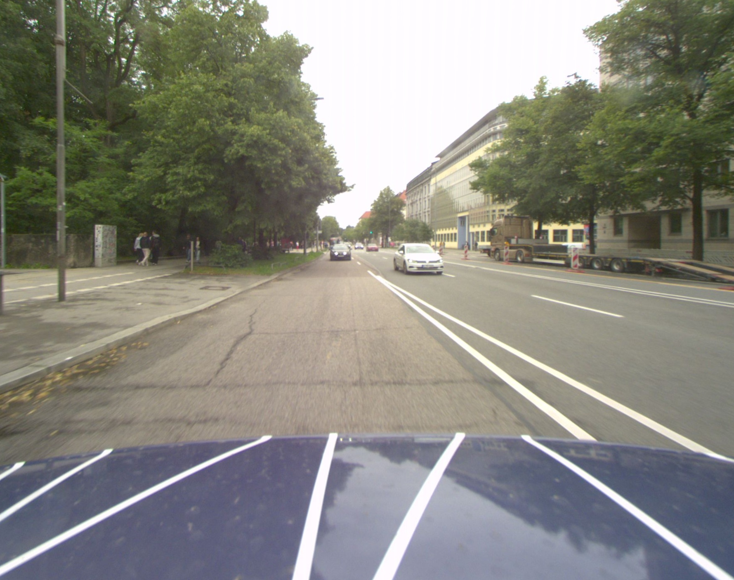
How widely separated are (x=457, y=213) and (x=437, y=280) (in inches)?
2710

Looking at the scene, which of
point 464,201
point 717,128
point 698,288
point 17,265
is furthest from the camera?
point 464,201

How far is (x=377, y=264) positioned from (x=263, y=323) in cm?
1662

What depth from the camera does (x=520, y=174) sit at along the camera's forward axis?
105ft

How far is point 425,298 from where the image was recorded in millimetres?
10784

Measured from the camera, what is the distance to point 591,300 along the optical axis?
10348mm

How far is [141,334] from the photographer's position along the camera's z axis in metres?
6.28

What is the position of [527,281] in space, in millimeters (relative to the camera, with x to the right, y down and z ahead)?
(5743, -355, 14345)

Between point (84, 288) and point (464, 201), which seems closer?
point (84, 288)

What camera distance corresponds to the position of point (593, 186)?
26.3m

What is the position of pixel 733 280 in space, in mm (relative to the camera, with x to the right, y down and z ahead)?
(13635, -465, 15501)

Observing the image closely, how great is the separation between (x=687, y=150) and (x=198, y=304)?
2083 cm

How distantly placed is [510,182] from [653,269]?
15.5 m

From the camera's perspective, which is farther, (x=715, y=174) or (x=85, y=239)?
(x=715, y=174)

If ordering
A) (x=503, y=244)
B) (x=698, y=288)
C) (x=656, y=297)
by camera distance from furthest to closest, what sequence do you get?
(x=503, y=244), (x=698, y=288), (x=656, y=297)

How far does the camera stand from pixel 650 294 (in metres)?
11.4

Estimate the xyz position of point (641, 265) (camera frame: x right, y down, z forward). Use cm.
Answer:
(1360, -136, 2013)

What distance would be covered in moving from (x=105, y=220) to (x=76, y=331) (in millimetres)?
17960

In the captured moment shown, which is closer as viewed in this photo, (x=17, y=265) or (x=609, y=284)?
(x=609, y=284)

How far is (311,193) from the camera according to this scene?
58.3 ft

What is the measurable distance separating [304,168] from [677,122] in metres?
16.5

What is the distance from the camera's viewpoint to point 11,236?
1662cm

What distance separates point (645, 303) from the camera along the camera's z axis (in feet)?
32.6
